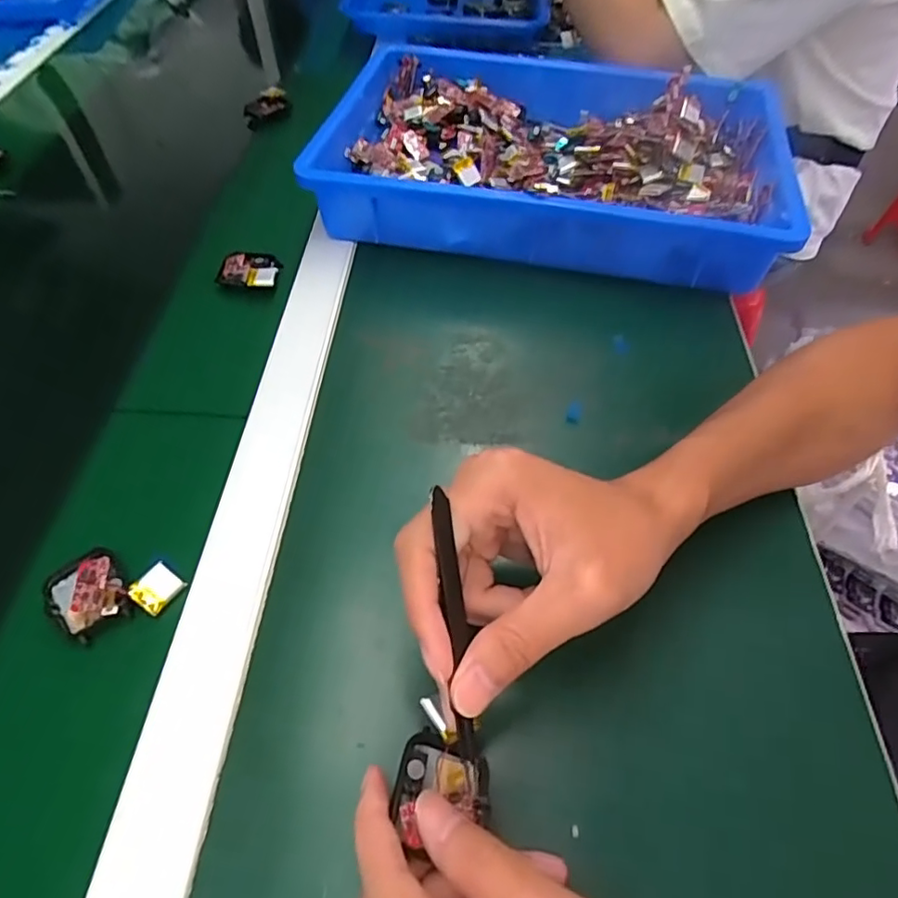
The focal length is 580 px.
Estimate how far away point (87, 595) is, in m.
0.297
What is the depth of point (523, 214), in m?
0.475
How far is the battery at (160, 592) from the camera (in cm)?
30.5
